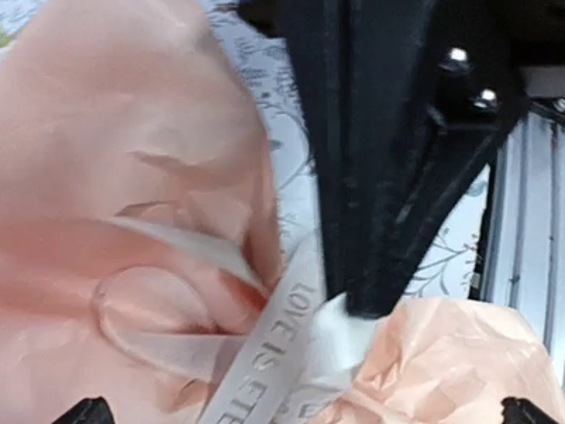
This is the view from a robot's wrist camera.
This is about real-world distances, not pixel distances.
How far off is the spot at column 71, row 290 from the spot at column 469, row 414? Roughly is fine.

I get 19 cm.

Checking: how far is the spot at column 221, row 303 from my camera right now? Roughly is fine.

Approximately 21 cm.

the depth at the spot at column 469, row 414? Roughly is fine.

Maybe 20 cm.

